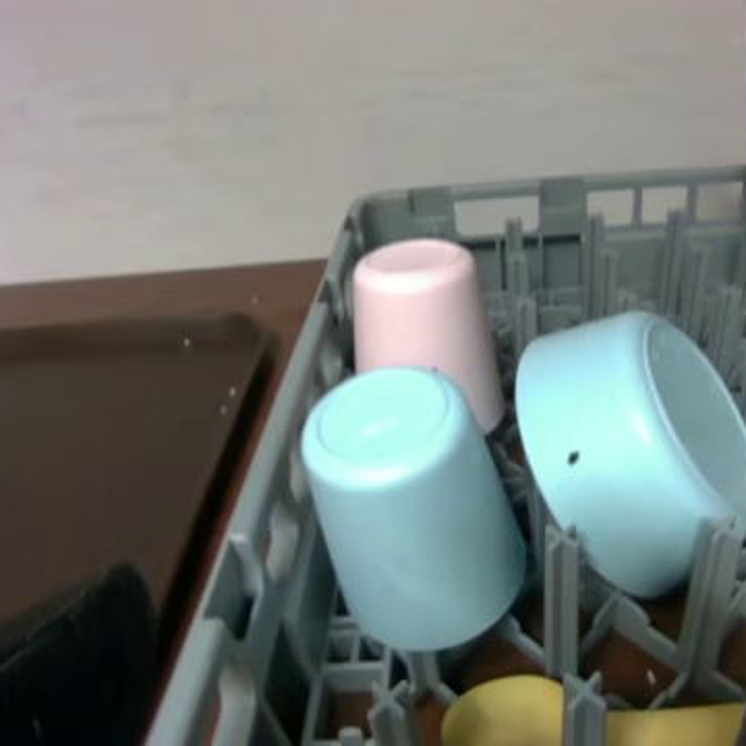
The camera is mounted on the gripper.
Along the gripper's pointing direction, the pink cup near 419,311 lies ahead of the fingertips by 204 mm.
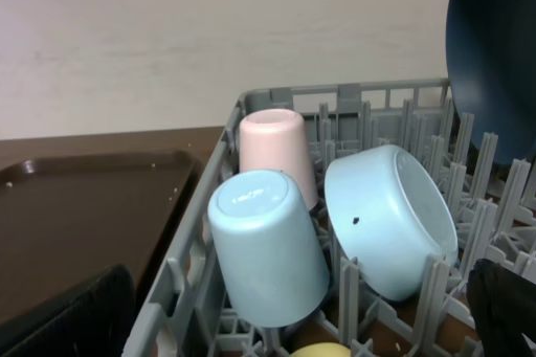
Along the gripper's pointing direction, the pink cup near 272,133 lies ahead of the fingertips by 192 mm.
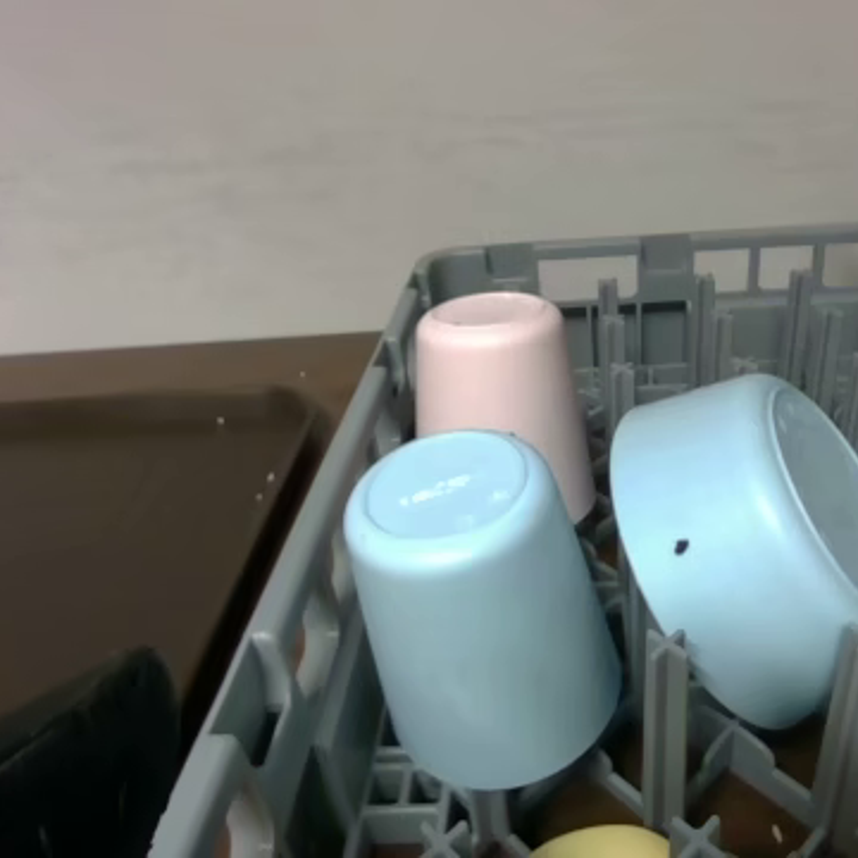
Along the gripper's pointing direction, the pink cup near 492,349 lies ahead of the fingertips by 192 mm.
